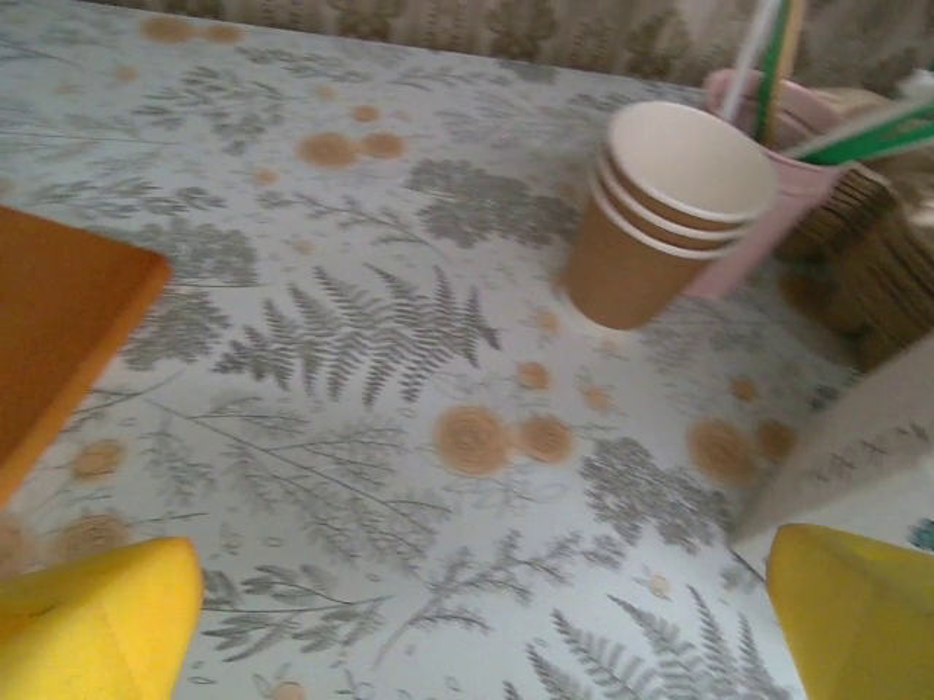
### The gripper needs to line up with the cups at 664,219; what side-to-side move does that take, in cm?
Right 8.8 centimeters.

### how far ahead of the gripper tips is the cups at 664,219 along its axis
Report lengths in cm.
19.8 centimeters.

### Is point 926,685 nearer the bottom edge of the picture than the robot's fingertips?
Yes.

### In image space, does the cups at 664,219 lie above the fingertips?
Yes.

